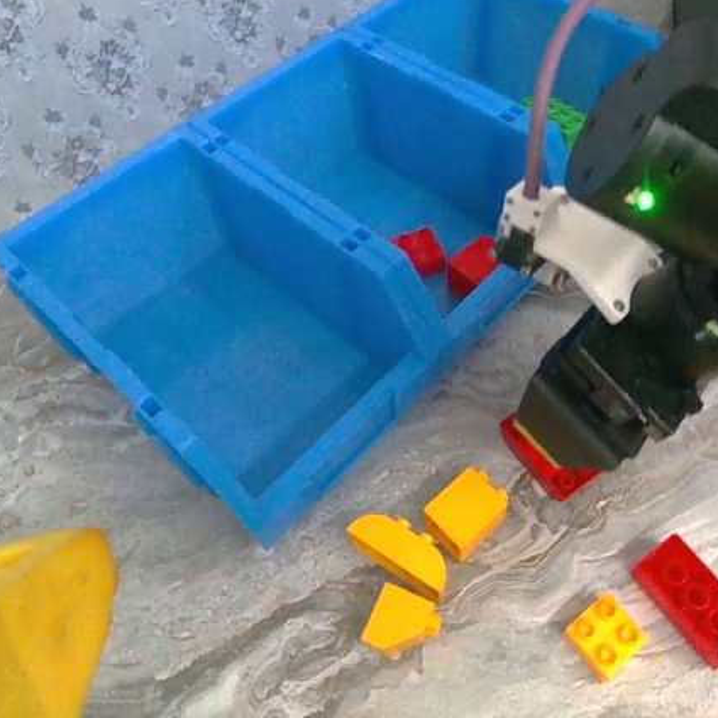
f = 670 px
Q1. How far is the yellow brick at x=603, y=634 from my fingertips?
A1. approx. 0.309 m

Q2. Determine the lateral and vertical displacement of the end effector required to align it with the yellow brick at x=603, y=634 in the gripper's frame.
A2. right: 0.088 m, then down: 0.237 m

